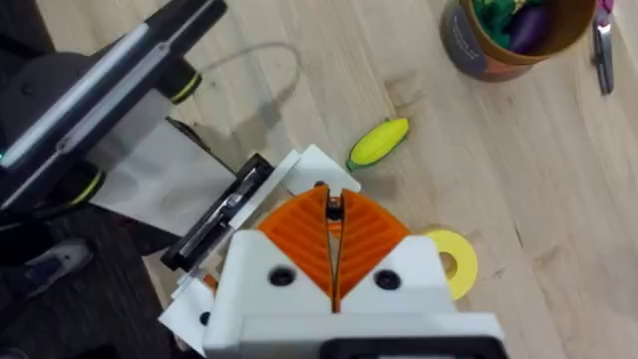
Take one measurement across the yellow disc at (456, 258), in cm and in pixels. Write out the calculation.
Real size ~ 8.0 cm
Opposite edges: (443, 229), (470, 289)
Size in the image = sqrt((470 - 443)**2 + (289 - 229)**2) = 66 px
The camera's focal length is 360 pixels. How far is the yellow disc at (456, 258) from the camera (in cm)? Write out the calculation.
Depth = focal length * real size / size in the image = 360 * 8.0 / 66 = 43.6 cm
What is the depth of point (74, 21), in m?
0.436
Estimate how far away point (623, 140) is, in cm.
47.6
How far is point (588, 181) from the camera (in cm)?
47.3
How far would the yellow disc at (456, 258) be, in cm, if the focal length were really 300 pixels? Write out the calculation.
Depth = focal length * real size / size in the image = 300 * 8.0 / 66 = 36.4 cm
